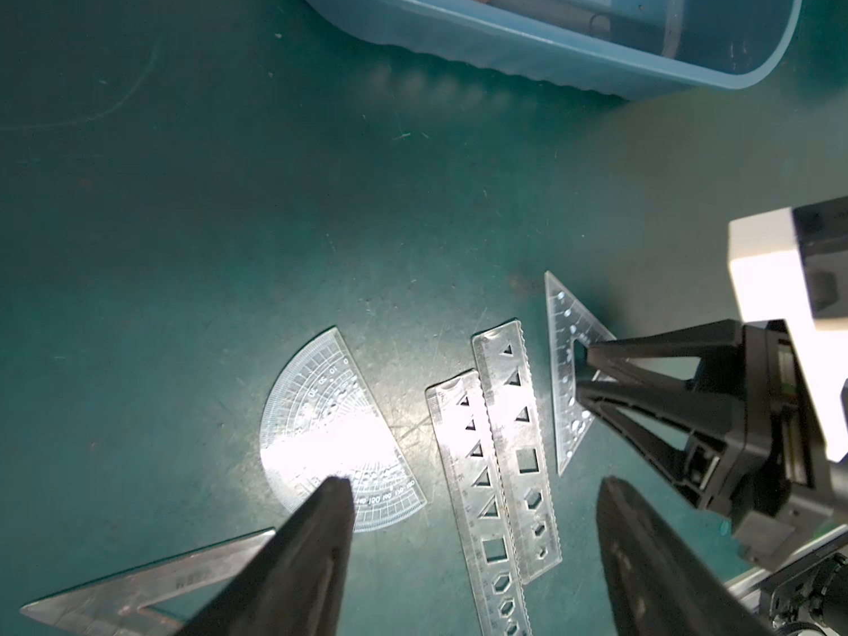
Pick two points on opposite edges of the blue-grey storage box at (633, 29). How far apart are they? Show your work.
Real size ≈ 20.1 cm
Edges: (342, 29), (793, 29)
Apparent size = 793 - 342 = 451 px
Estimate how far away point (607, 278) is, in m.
0.238
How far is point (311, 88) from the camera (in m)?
0.161
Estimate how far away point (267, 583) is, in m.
0.063
